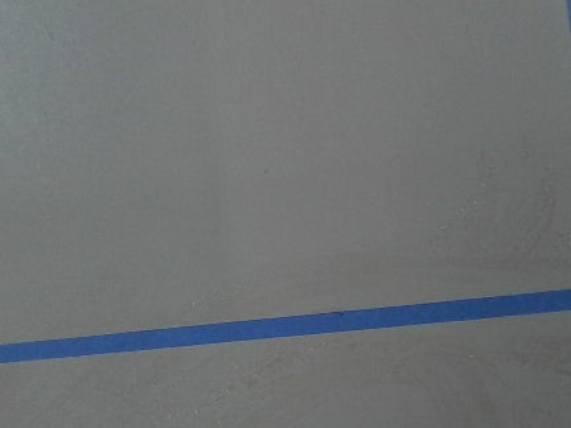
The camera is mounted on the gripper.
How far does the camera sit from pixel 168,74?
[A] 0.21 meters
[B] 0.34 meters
[B]
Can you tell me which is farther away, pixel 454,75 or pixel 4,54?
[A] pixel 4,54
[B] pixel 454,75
[A]
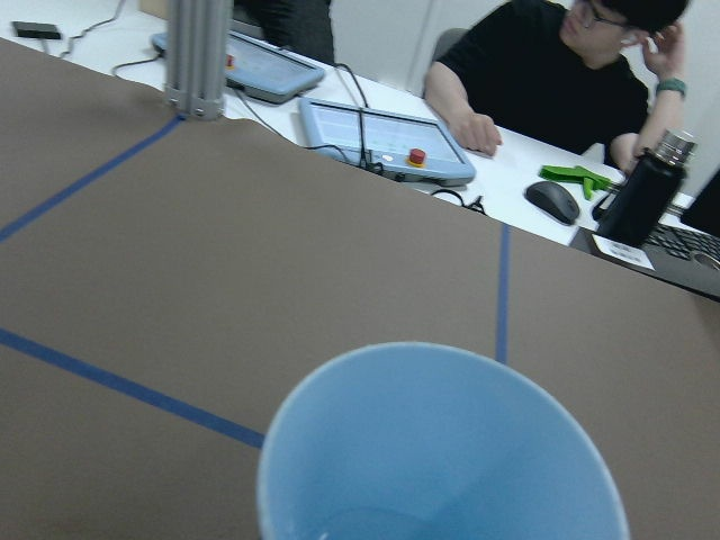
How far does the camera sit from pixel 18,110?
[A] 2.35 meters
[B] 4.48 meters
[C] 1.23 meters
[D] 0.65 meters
[D]
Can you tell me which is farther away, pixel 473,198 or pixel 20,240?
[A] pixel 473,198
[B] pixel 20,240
[A]
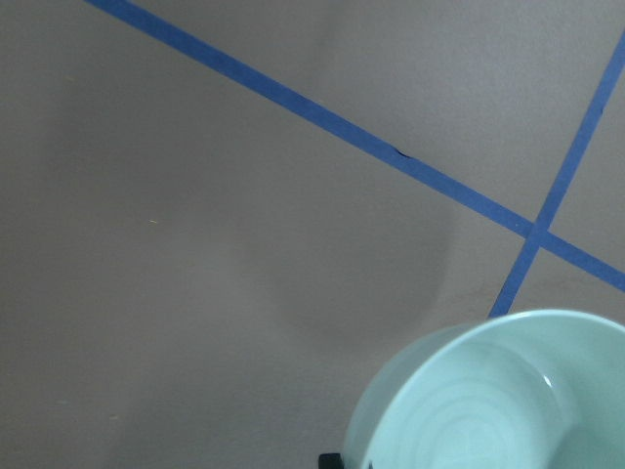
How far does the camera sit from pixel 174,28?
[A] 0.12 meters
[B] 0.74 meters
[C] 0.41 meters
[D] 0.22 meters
[D]
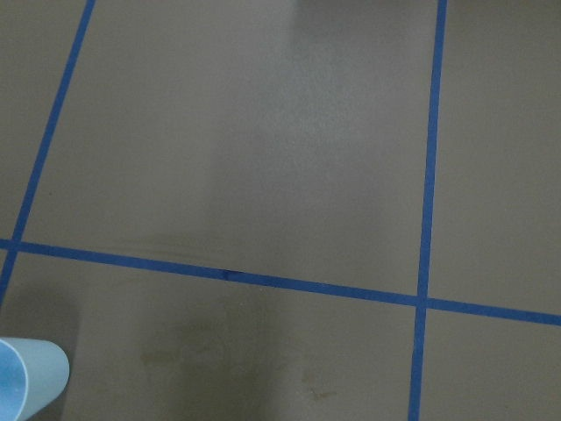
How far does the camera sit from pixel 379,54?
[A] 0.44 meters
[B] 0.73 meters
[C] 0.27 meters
[A]
